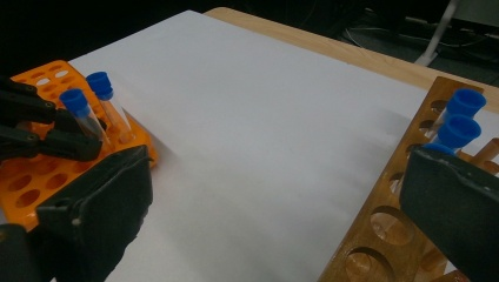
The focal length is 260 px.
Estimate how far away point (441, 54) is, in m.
1.546
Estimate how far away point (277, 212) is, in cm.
24.0
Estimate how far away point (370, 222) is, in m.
0.140
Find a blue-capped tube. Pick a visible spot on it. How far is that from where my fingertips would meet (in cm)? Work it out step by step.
Where the fingertips would meet: at (269, 155), depth ≈ 11.2 cm
Blue-capped tube: at (98, 79), depth ≈ 20.1 cm
Ahead = object depth - fingertip depth = 20.1 - 11.2 = 8.9 cm
Right of the fingertips ≈ -12.8 cm
Down from the fingertips ≈ -5.5 cm
Straight-line distance = √(ahead² + right² + down²) = √(8.9² + (-12.8)² + (-5.5)²) = 16.5 cm
